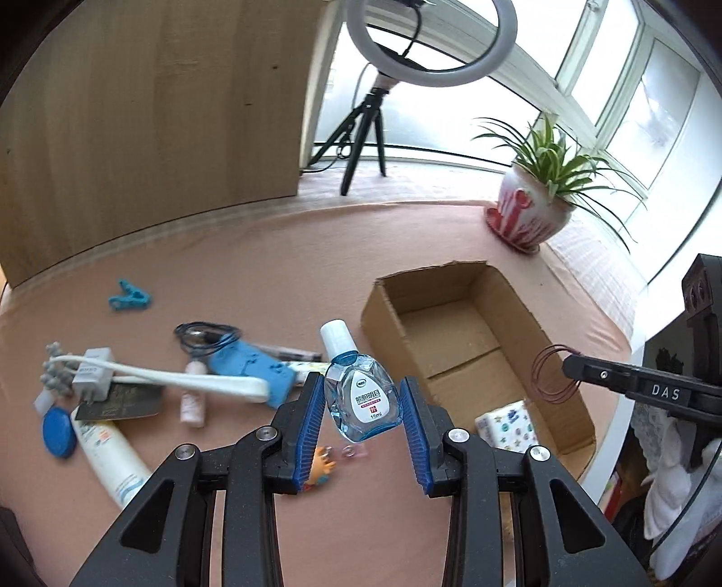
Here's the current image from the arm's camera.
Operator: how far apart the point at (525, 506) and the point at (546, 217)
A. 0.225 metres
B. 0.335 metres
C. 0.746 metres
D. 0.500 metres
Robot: D. 0.500 metres
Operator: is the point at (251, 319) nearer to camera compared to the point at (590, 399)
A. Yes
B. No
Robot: A. Yes
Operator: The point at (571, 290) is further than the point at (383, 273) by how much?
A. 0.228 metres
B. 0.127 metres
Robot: B. 0.127 metres
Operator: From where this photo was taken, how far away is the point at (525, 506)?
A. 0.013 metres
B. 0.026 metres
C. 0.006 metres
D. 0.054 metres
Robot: D. 0.054 metres
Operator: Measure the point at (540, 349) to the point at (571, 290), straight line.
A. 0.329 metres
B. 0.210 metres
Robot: A. 0.329 metres
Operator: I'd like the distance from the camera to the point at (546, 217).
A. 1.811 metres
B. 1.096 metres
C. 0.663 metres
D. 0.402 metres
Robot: D. 0.402 metres
